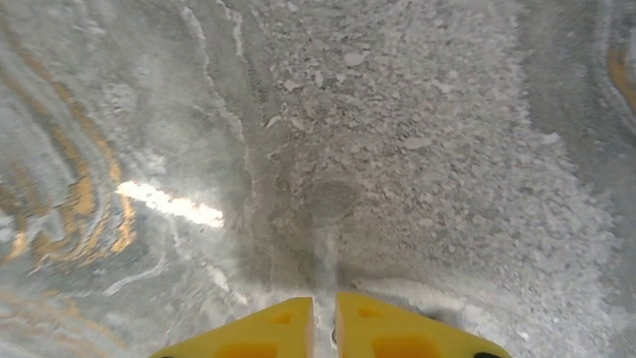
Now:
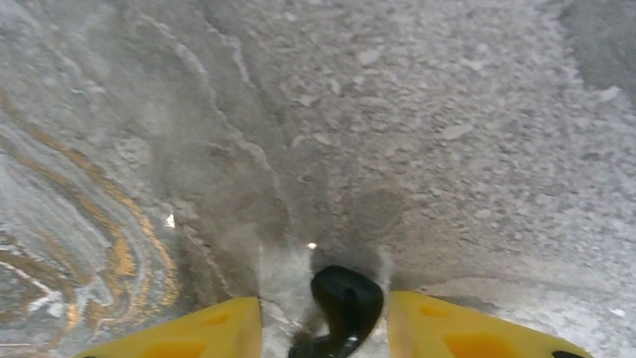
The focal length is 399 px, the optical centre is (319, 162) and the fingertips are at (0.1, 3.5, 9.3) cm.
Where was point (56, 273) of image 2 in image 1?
[13, 198]
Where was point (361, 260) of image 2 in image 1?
[309, 243]
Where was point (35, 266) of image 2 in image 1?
out of view
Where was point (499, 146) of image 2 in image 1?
[450, 164]
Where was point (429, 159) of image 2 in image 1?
[388, 162]
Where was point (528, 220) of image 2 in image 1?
[463, 236]
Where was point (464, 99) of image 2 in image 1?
[429, 115]
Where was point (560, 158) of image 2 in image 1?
[500, 186]
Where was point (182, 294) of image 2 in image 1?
[133, 243]
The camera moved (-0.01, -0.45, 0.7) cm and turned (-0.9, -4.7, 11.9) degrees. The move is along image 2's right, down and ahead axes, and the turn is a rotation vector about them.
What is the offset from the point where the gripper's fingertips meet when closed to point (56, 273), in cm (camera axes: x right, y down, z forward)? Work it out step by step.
In image 1: (13, 198)
Lens distortion: small
Without the rotation = (13, 198) rotated by (0.9, 4.7, -11.9) degrees = (75, 245)
Disparity in y = 245 - 273 = -28 px
Pixels from centre = 245 - 162 = 83 px
Depth = (focal length * move down - pixels from centre * move ahead) / disparity = (399 * (-0.45) - 83 * 0.7) / (-28) = (-179.55 - 58.1) / (-28) = -237.65 / (-28) = 8.5 cm
Right of the camera = (x - centre x) * depth / focal length = (56 - 319) * 8.5 / 399 = -5.6 cm
Down from the camera = (y - centre y) * depth / focal length = (273 - 162) * 8.5 / 399 = 2.4 cm
Offset = (right, down, depth) - fingertips = (-5.6, 2.4, 8.5) - (0.1, 3.5, 9.3) = (-5.7, -1.1, -0.8) cm
Would the fingertips close on that exact spot? no
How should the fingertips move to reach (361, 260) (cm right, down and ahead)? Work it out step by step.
In image 1: (309, 243)
Lens distortion: small
Without the rotation = (309, 243) rotated by (0.9, 4.7, -11.9) degrees = (358, 234)
Disparity in y = 234 - 260 = -26 px
Pixels from centre = 234 - 162 = 72 px
Depth = (focal length * move down - pixels from centre * move ahead) / disparity = (399 * (-0.45) - 72 * 0.7) / (-26) = (-179.55 - 50.4) / (-26) = -229.95 / (-26) = 8.8 cm
Right of the camera = (x - centre x) * depth / focal length = (361 - 319) * 8.8 / 399 = 0.9 cm
Down from the camera = (y - centre y) * depth / focal length = (260 - 162) * 8.8 / 399 = 2.2 cm
Offset = (right, down, depth) - fingertips = (0.9, 2.2, 8.8) - (0.1, 3.5, 9.3) = (0.8, -1.3, -0.5) cm
Would the fingertips close on that exact spot? maybe
